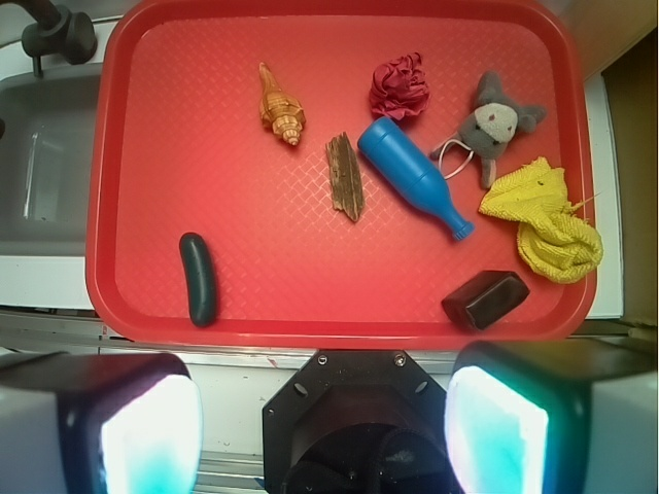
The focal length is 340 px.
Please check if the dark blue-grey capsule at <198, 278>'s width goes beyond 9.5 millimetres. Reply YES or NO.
YES

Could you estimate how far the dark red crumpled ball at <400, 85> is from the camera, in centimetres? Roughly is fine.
~25 centimetres

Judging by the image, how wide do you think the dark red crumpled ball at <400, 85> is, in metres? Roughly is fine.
~0.05 metres

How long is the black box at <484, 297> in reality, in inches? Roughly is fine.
~2 inches

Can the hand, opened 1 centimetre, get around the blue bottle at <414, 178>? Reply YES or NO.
NO

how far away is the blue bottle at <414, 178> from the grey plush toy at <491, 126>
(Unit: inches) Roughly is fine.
~3 inches

